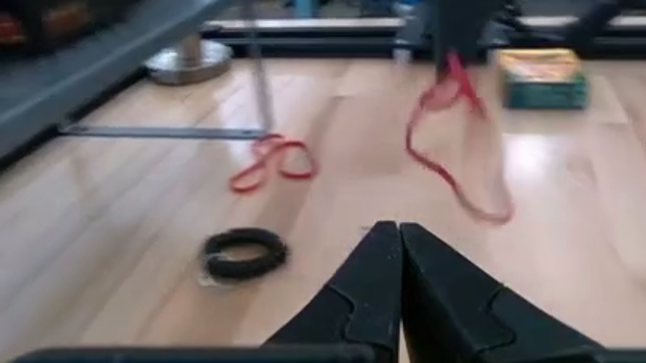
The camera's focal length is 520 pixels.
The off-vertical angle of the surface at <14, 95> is 88 degrees.
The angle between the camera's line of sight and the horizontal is 31 degrees.
